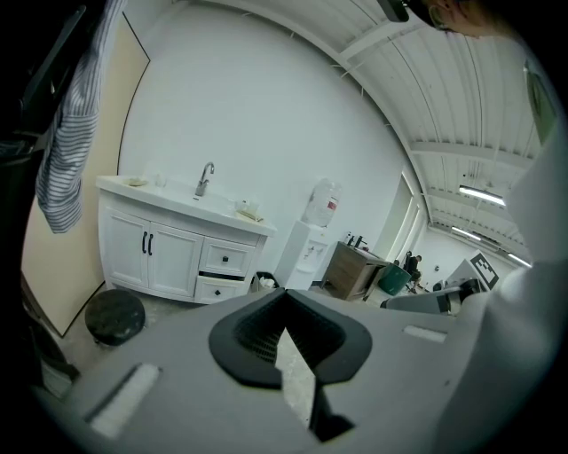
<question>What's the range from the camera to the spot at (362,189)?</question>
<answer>1.64 meters</answer>
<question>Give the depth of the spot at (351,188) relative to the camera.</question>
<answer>1.55 meters</answer>
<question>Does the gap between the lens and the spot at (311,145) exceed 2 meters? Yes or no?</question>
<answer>No</answer>
